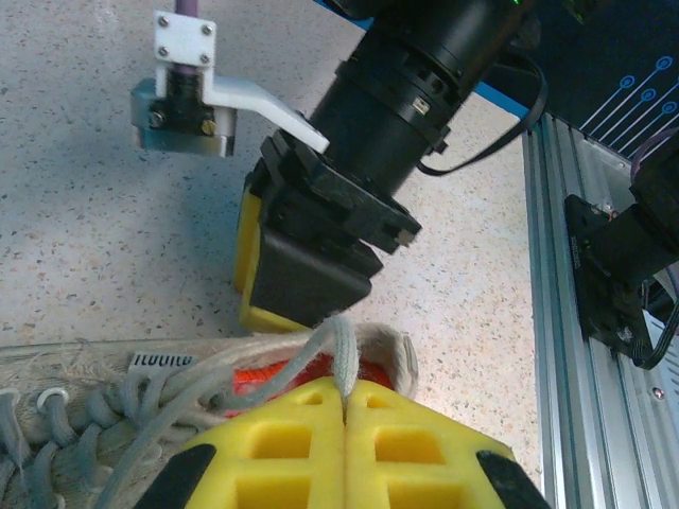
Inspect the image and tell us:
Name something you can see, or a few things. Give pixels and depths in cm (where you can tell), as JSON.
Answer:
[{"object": "thin white lace", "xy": [344, 355]}, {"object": "frame post", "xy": [568, 318], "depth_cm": 35.9}, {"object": "shoe", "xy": [96, 398]}]

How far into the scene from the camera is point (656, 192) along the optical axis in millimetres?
342

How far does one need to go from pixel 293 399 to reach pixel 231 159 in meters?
0.266

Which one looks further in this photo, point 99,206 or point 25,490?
point 99,206

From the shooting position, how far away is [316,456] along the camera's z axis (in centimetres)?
6.2

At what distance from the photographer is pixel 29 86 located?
28.1 centimetres

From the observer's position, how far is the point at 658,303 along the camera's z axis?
1.381ft

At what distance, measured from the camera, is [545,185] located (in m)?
0.496

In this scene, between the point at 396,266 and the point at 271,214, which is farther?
the point at 396,266

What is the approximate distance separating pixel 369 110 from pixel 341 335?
11.9cm

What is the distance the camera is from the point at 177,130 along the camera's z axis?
0.156 metres

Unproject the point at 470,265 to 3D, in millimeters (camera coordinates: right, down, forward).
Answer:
(111, 10, 350)

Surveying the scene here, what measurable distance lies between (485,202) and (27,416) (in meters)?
0.391

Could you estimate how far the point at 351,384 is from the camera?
8.5 centimetres

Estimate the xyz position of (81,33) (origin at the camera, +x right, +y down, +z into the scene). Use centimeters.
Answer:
(-21.1, -18.0, 33.4)

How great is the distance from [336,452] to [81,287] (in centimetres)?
20.5

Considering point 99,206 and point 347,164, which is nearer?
point 347,164

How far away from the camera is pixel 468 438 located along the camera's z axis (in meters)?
0.066
